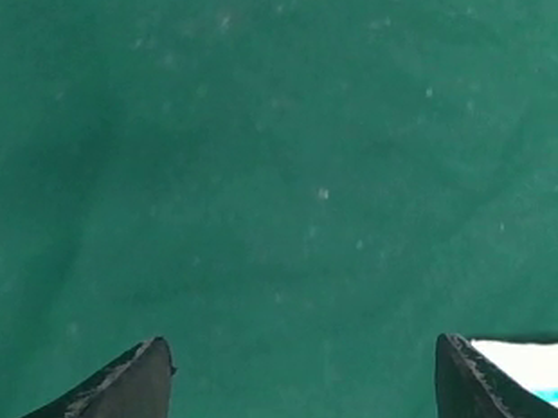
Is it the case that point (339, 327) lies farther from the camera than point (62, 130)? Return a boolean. true
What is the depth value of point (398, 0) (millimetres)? 220 mm
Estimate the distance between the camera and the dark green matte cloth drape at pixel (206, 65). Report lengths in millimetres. 211 mm
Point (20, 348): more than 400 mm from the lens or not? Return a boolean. false
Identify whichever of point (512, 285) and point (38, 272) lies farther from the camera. point (512, 285)
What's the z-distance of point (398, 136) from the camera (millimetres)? 235 mm
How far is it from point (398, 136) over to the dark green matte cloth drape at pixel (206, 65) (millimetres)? 68 mm
